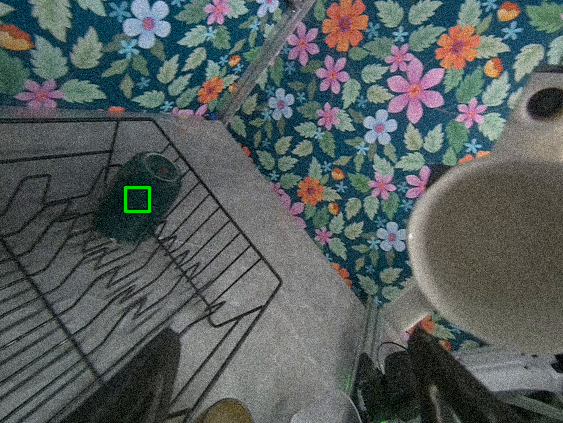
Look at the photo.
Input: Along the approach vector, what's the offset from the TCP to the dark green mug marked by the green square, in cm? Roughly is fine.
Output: 22
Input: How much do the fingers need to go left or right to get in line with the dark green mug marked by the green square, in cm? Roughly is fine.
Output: left: 20
